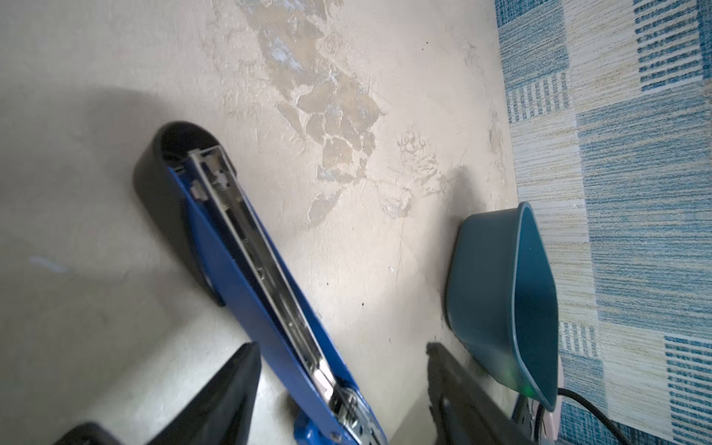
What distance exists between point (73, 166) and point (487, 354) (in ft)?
1.075

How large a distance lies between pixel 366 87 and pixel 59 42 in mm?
170

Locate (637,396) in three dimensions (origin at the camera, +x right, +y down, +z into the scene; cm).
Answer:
(59.1, 34.0, 49.9)

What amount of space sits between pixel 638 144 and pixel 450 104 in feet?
1.336

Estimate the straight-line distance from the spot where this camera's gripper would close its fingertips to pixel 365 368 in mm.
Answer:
99

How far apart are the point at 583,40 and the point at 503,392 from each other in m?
0.600

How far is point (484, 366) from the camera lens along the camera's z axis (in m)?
0.304

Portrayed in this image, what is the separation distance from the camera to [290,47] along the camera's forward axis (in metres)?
0.153

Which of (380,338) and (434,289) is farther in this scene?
(434,289)

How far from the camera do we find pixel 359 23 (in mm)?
202

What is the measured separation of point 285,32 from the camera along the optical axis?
152mm

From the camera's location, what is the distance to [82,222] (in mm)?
88

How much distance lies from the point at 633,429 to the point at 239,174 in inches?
34.31

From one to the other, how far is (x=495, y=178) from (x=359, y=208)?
0.353m

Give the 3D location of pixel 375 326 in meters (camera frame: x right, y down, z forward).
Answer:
(0.025, 0.079, 0.188)

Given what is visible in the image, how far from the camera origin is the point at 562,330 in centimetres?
56.6

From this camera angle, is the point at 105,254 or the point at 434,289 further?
the point at 434,289

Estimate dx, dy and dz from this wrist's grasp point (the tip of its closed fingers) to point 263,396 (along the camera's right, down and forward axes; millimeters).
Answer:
(-39, 36, 34)

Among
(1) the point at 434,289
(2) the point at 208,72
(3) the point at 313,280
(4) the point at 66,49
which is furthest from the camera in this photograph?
(1) the point at 434,289

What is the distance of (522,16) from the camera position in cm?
52.0

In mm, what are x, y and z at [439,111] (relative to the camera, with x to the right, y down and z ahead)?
(113, -112, 290)

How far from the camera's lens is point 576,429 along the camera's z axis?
579 millimetres

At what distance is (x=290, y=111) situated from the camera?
5.92 inches

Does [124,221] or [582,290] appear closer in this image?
[124,221]

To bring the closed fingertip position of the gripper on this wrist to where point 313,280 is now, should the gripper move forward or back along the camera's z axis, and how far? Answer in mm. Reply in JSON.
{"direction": "forward", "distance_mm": 58}

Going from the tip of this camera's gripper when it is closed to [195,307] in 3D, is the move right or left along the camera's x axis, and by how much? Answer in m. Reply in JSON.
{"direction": "left", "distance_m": 0.063}

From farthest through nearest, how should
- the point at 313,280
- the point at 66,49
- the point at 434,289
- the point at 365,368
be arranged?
the point at 434,289 → the point at 365,368 → the point at 313,280 → the point at 66,49
